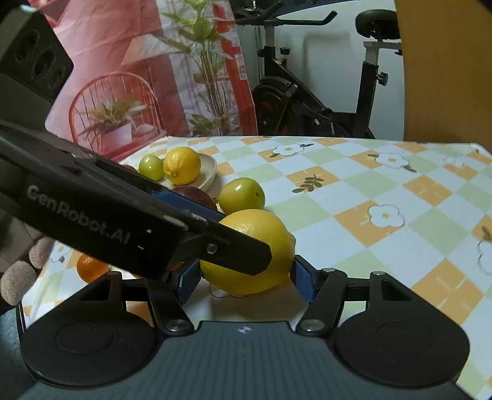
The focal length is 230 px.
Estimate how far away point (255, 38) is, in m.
1.29
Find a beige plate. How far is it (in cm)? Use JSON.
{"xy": [205, 182], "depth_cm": 27.7}
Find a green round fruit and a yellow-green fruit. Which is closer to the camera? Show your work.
Green round fruit: at (243, 193), depth ≈ 21.7 cm
Yellow-green fruit: at (263, 225), depth ≈ 12.2 cm
Compare the depths: 12.2 < 21.7
Closer to the camera: yellow-green fruit
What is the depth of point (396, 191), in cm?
22.5
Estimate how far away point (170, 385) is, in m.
0.03
